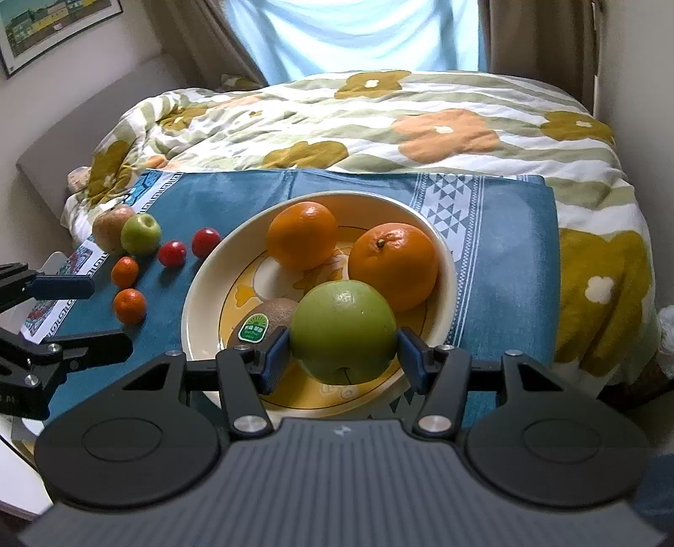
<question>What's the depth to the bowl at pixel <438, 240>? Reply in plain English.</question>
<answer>Its depth is about 21.1 cm.</answer>
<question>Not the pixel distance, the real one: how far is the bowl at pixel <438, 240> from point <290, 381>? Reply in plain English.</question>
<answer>Approximately 13.9 cm.</answer>
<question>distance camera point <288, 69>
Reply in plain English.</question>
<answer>That's 151.3 cm.</answer>
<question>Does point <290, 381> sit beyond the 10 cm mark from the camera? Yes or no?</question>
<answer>Yes.</answer>
